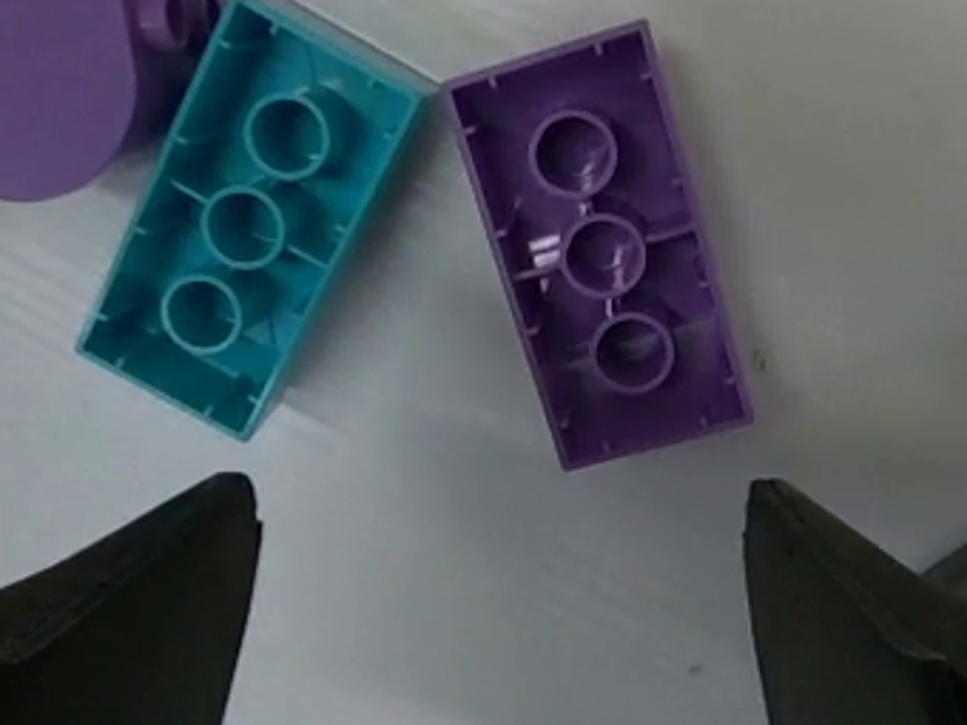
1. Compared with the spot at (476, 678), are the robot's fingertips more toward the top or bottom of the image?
top
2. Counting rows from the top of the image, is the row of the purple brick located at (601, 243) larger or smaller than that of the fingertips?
smaller
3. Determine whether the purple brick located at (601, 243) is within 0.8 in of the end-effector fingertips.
no
